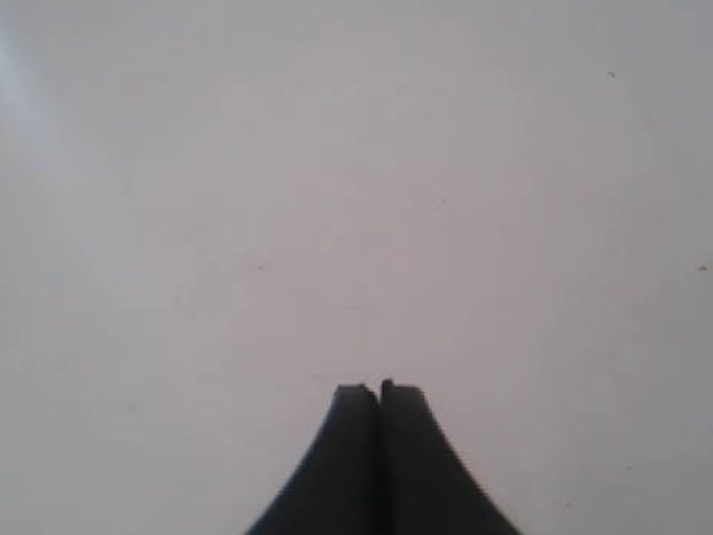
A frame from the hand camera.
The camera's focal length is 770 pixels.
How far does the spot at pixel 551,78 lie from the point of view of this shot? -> The camera is 39.6 cm from the spot at pixel 551,78.
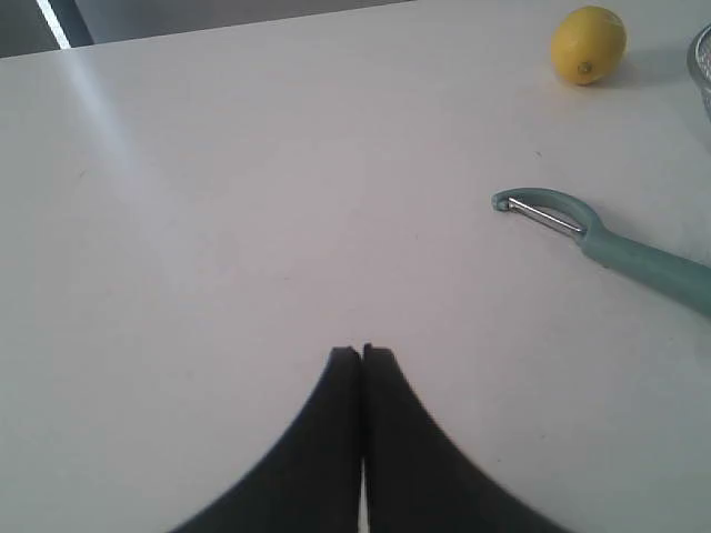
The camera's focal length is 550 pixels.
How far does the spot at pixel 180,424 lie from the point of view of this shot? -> The camera is 26.6 cm from the spot at pixel 180,424.
